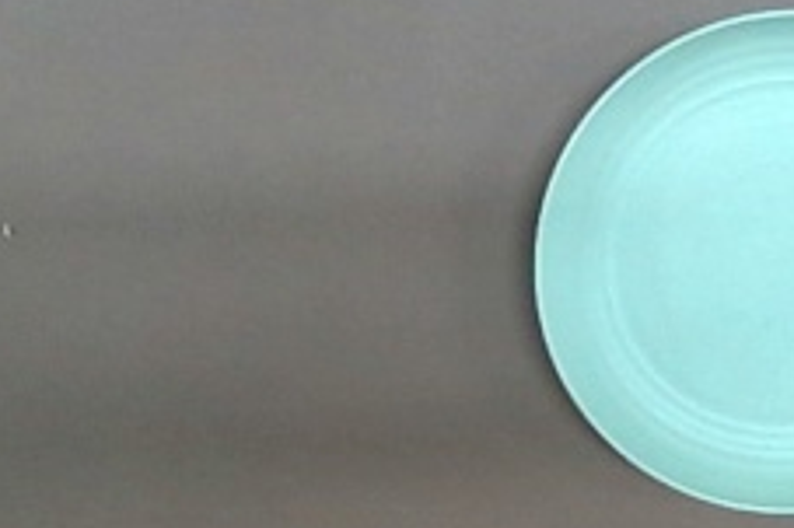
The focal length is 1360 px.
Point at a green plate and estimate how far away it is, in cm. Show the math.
Location: (792, 257)
Edges: (792, 12), (792, 512)
Apparent span = 512 − 12 = 500 px
Physical span ≈ 22.4 cm
Depth = focal length × physical span / apparent span = 1360 × 22.4 / 500 = 60.9 cm
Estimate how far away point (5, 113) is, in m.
0.627
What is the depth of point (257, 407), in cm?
65.2
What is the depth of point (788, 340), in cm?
61.7
